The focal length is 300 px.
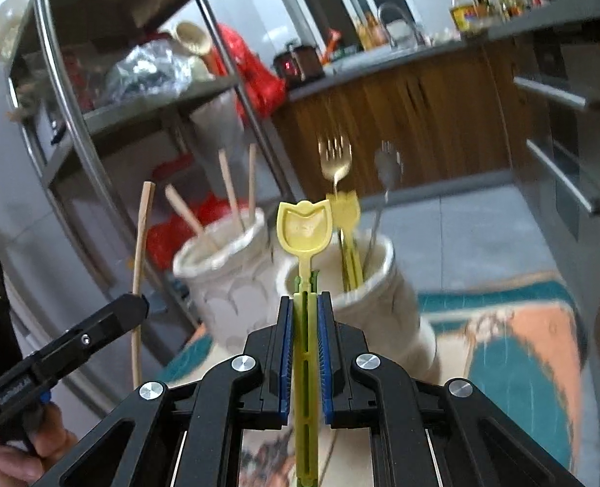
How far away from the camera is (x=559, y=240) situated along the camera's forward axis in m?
0.69

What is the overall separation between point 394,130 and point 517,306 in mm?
1361

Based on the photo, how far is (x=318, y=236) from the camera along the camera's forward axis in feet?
0.43

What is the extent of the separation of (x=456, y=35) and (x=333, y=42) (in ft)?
3.31

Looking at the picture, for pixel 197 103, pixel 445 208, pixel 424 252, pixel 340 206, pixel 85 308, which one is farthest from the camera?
pixel 445 208

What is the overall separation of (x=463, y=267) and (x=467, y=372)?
37.13 inches

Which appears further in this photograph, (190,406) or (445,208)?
(445,208)

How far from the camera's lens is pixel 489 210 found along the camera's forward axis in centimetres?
119.7

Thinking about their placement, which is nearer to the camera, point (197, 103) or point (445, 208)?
point (197, 103)

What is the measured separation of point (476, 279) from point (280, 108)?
130.5 centimetres

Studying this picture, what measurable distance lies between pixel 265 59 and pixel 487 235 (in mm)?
1622

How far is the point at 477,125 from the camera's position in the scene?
1190 mm

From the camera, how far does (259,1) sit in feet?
5.09

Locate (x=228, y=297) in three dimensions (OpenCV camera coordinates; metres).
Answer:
(-0.048, 0.037, 0.198)

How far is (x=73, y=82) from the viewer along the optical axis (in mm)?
486

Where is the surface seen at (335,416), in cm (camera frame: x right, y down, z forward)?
(0.9, 4.4, 6.7)

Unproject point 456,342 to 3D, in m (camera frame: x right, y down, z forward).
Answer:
(0.134, 0.087, 0.225)

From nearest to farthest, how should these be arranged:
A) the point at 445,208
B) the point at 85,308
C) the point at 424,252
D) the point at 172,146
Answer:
the point at 85,308 → the point at 172,146 → the point at 424,252 → the point at 445,208

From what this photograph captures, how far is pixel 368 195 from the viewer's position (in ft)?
5.43

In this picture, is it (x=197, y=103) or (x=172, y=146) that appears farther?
(x=172, y=146)

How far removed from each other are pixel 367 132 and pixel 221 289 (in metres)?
1.45

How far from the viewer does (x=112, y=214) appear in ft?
1.55

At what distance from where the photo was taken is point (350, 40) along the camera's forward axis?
1.74 meters
